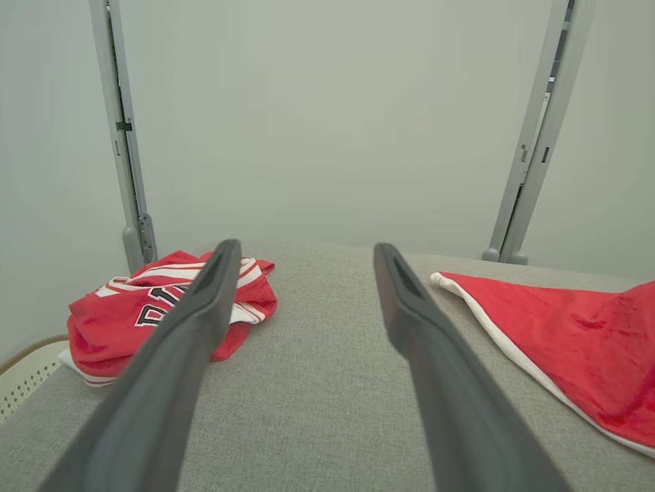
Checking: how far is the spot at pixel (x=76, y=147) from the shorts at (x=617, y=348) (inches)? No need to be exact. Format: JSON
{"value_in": 34}
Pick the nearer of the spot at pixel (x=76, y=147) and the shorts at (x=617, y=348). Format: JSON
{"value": "shorts at (x=617, y=348)"}
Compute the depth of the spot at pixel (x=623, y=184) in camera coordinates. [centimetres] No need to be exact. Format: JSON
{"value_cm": 79}
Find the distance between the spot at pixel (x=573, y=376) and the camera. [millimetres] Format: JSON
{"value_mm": 294}
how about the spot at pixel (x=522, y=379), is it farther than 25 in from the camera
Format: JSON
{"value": false}
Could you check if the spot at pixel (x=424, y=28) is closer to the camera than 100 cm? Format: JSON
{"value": true}
